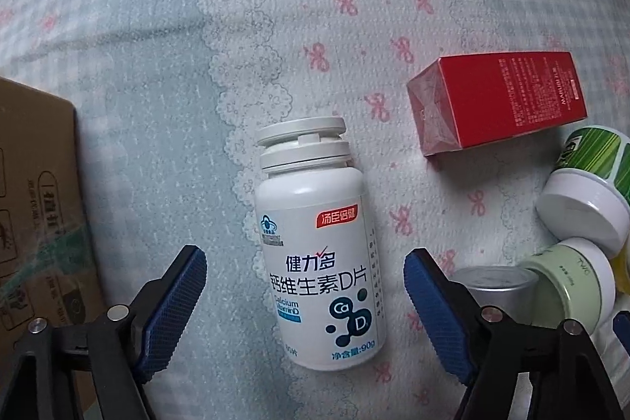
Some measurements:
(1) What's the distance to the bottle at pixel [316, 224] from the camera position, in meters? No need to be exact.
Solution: 0.11 meters, roughly.
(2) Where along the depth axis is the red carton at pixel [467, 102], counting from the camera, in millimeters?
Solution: It's 117 millimeters away.
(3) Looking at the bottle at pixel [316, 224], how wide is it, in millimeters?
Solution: I'd put it at 44 millimeters.
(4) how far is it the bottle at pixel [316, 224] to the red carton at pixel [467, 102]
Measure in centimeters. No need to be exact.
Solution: It's about 8 centimeters.
